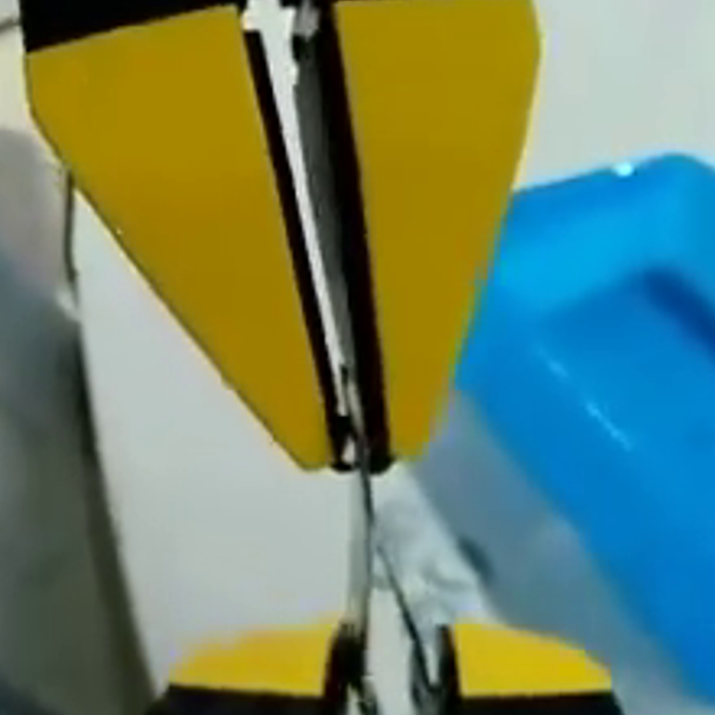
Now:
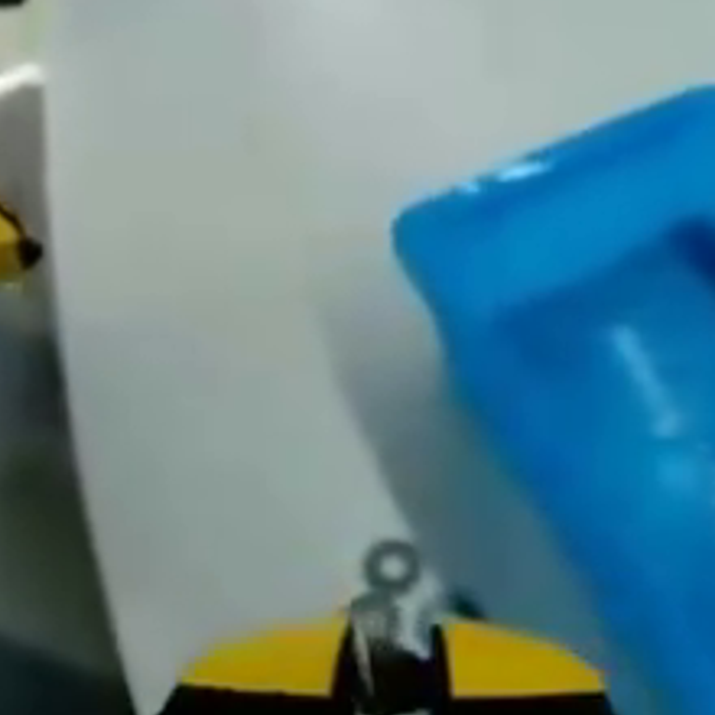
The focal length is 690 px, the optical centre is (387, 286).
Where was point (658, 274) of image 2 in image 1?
[625, 306]
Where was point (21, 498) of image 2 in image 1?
[36, 450]
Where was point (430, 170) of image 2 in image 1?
hidden
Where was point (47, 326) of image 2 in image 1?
[68, 319]
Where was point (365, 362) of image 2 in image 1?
hidden
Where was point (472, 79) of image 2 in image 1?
hidden
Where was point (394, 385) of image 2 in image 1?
hidden
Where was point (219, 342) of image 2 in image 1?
hidden
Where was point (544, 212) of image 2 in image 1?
[536, 239]
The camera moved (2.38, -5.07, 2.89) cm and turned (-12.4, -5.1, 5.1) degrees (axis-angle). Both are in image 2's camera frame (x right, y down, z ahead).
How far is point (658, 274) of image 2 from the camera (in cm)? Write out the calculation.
Same point in image 1: (625, 306)
Lens distortion: too large to triangulate
Depth by eye ≈ 21.3 cm
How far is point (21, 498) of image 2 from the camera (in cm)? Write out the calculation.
Same point in image 1: (36, 450)
Lens distortion: too large to triangulate
Depth by eye ≈ 19.3 cm
